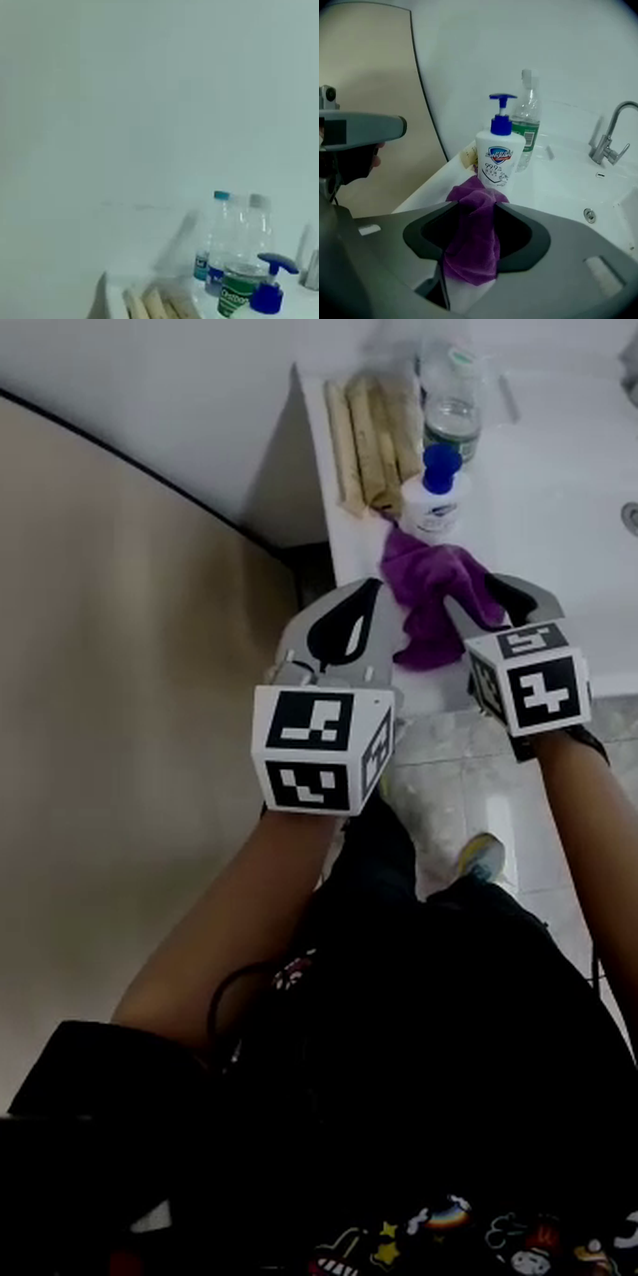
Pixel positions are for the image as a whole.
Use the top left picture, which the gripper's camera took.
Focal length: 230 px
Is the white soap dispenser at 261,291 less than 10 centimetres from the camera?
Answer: nope
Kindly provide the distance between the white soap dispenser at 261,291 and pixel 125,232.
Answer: 28.6 centimetres
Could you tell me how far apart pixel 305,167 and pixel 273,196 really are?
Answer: 13.3 centimetres
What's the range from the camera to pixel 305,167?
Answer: 52.4 centimetres
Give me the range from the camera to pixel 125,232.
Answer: 41.9 centimetres
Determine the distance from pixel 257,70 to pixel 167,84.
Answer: 21.3 centimetres
